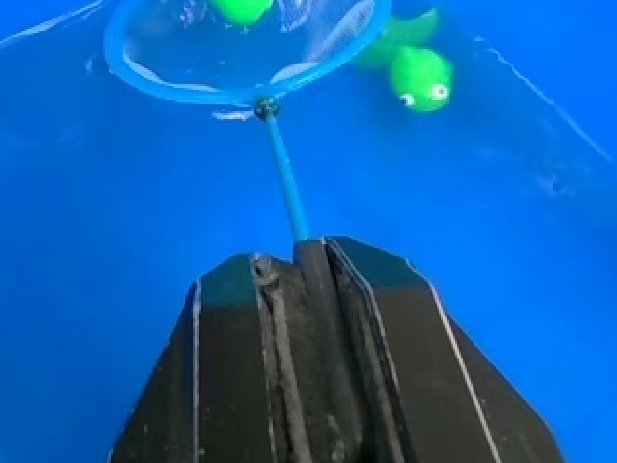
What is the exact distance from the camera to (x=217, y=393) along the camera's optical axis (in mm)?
63

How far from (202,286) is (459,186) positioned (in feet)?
0.476

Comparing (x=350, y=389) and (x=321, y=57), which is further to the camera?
(x=321, y=57)

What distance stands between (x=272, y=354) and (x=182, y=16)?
0.450ft

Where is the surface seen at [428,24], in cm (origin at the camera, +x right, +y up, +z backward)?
(3.6, 6.2, -23.5)

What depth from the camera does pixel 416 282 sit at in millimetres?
76

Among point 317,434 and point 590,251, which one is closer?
point 317,434

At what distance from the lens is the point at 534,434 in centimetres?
6.3

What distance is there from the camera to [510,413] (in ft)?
0.210

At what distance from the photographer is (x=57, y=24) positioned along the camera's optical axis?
0.218 m

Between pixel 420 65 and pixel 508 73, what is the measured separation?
1.27 inches

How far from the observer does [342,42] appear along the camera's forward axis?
0.178m

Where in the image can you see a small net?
[245, 16]

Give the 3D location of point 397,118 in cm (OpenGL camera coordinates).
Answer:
(2.4, 3.2, -21.9)

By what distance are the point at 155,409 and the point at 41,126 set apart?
156mm

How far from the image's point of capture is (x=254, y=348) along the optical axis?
0.220 ft

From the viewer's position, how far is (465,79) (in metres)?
0.230
